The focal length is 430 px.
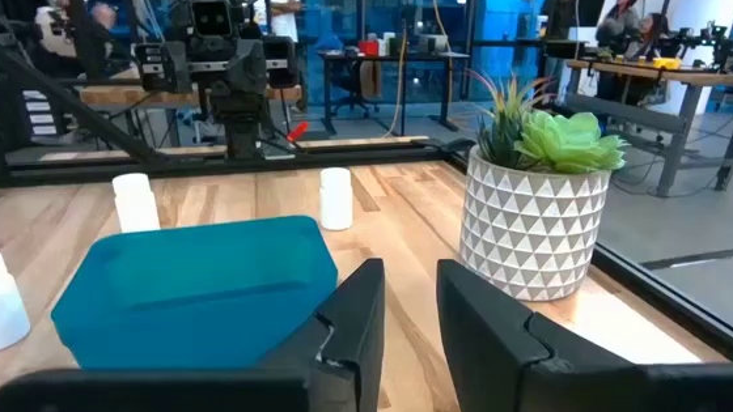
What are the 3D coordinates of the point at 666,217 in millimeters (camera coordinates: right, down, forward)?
(1929, 76, 2667)

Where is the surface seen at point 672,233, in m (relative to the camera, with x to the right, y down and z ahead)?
(1.808, 0.163, 2.455)

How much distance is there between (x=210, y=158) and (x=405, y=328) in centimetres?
53.0

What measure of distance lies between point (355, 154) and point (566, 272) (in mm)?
480

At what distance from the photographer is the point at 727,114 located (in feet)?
13.837

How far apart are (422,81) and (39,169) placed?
4333 mm

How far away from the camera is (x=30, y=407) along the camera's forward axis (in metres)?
0.036

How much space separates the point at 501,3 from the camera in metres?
4.409

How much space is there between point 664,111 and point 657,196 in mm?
767

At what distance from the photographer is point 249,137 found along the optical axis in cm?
71.8

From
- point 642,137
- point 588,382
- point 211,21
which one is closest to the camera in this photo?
point 588,382

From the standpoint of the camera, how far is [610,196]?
2998 mm

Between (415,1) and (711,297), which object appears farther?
(415,1)

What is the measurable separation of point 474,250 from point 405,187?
278 millimetres

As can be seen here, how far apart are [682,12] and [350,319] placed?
15.950ft

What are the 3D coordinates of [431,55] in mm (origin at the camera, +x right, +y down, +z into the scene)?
(649, -1501, 4260)

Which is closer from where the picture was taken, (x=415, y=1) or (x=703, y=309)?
(x=703, y=309)

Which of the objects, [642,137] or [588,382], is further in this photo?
[642,137]

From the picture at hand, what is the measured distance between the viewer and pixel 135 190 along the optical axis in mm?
487

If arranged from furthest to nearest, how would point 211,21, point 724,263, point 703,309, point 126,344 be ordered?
point 724,263, point 211,21, point 703,309, point 126,344

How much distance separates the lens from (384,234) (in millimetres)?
528

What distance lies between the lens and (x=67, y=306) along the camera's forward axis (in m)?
0.284

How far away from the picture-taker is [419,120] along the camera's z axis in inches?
186.42
